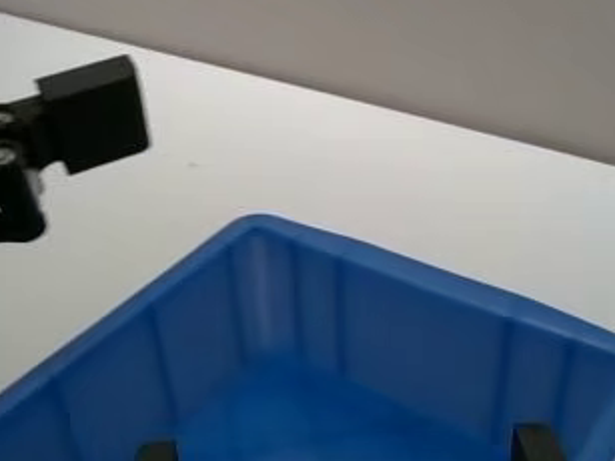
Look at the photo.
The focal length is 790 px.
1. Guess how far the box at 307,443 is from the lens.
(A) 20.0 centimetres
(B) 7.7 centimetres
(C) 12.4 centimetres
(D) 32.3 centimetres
(D) 32.3 centimetres
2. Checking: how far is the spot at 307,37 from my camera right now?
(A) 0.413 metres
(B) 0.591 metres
(B) 0.591 metres
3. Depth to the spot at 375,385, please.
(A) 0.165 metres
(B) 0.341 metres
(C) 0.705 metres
(B) 0.341 metres
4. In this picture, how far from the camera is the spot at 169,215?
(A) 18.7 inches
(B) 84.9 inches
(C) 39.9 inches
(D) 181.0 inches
(A) 18.7 inches
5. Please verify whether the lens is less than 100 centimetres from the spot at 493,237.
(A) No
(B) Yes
(B) Yes
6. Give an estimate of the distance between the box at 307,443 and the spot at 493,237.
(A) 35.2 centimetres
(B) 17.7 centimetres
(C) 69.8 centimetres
(B) 17.7 centimetres
